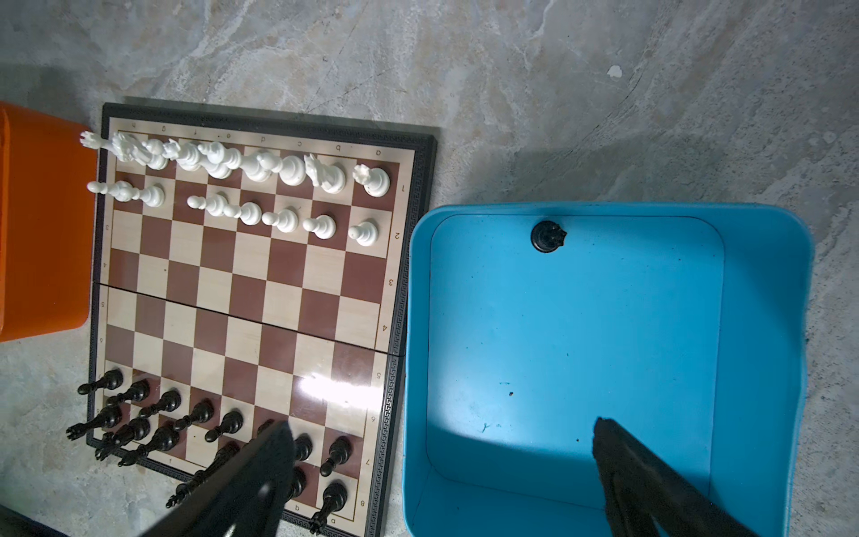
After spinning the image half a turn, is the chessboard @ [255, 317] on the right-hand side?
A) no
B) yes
B) yes
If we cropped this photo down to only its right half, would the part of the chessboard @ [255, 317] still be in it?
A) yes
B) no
B) no
